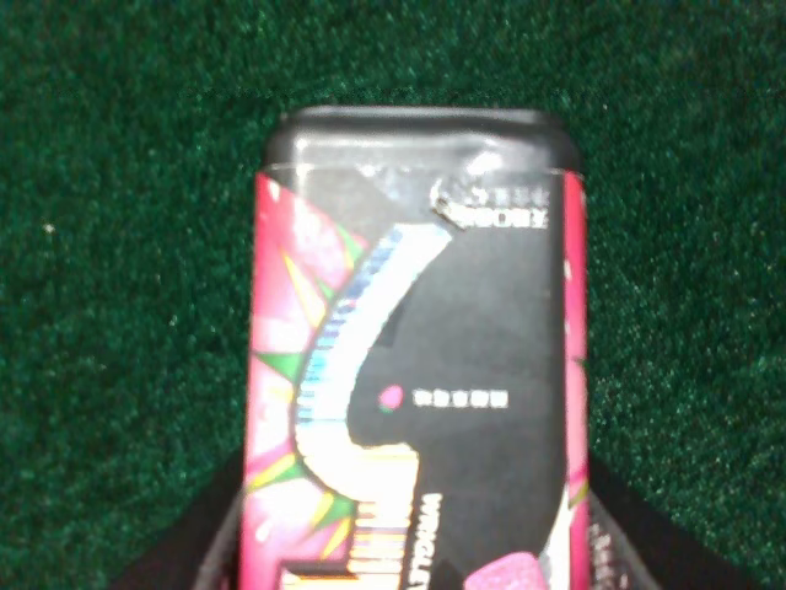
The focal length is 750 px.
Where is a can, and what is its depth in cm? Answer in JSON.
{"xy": [412, 370], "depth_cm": 8.2}
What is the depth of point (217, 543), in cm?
7.8
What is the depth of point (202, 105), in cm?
13.4
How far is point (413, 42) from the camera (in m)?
0.138
